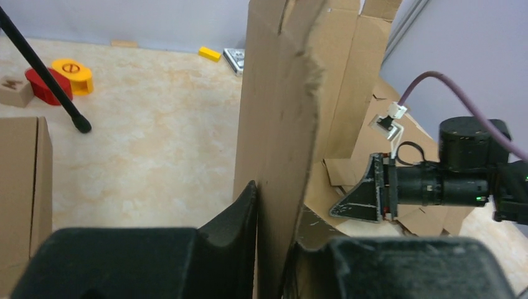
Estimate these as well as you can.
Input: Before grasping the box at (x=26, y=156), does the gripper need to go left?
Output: yep
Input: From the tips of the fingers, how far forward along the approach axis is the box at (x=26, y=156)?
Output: 3.9 in
